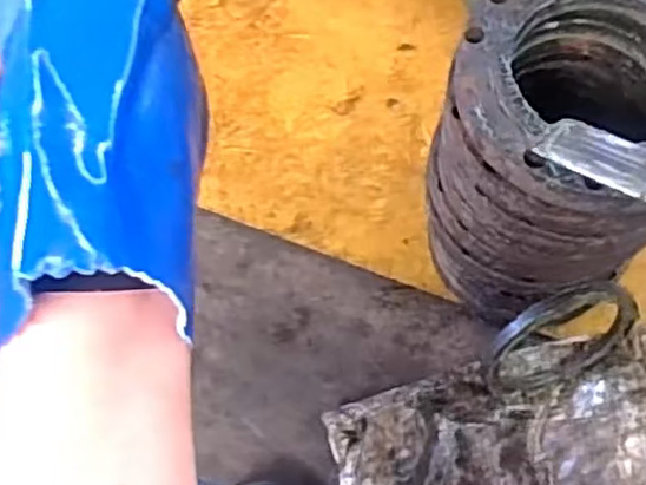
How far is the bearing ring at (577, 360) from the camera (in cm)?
73.3
